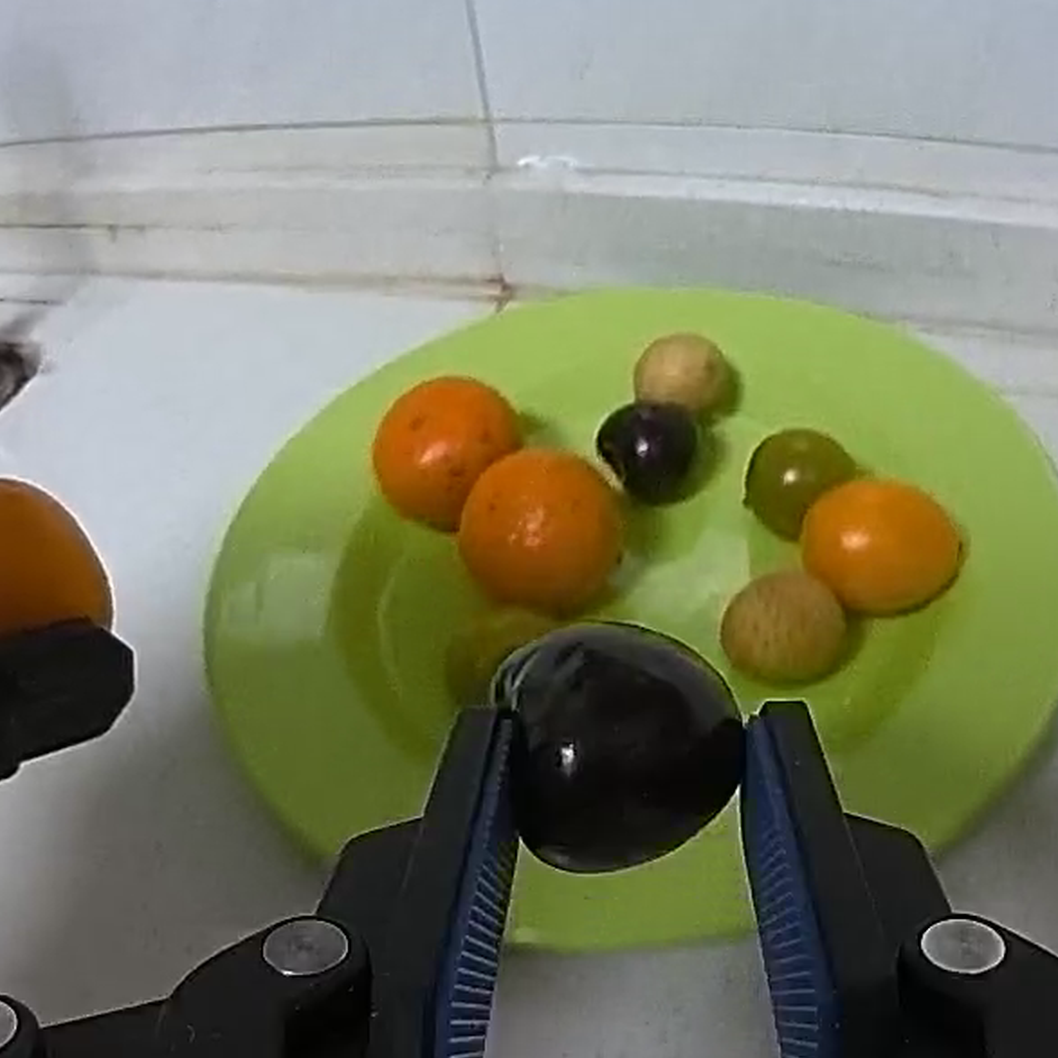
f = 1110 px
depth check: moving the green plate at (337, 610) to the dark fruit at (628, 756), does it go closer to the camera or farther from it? Closer
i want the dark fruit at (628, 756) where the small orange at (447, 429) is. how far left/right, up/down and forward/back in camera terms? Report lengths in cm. Left by 4.6 cm; up by 3.3 cm; forward by 17.5 cm
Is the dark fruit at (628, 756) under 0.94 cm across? No
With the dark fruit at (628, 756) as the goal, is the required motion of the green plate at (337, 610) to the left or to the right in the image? Right
